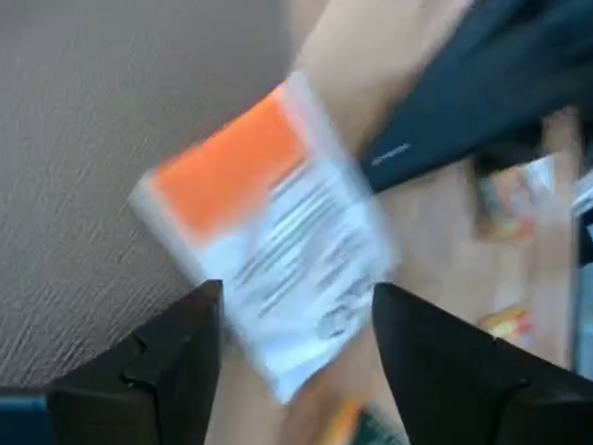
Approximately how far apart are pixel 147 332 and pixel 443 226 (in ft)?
0.571

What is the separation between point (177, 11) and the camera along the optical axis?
0.386 ft

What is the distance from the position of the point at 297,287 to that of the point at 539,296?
0.793ft

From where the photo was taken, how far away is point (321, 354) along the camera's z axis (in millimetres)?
137

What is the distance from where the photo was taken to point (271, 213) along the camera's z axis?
0.126 meters

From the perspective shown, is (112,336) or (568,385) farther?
(112,336)

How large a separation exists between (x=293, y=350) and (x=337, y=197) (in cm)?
5.2

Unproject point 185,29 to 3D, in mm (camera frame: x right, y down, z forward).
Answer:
(-31, -54, 119)

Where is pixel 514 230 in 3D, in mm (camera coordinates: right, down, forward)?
(139, 5, 284)

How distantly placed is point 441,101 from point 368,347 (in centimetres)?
8.9

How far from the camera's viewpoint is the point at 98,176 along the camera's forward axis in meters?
0.096

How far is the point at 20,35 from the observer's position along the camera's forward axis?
8.8 centimetres

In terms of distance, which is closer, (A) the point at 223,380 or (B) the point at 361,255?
(A) the point at 223,380

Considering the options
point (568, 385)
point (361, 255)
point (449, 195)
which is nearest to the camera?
point (568, 385)

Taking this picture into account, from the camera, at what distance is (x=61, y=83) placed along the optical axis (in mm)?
93

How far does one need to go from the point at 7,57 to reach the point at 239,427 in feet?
0.344

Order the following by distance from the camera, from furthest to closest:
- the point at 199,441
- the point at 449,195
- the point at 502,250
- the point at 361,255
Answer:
the point at 502,250, the point at 449,195, the point at 361,255, the point at 199,441

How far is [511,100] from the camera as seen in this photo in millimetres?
119

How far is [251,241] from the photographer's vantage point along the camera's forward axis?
4.76 inches

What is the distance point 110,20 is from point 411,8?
0.168 m

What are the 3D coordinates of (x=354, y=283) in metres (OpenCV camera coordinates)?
(0.020, 0.021, 0.150)

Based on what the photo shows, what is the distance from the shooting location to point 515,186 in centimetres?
29.5

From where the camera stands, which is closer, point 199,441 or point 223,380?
point 199,441
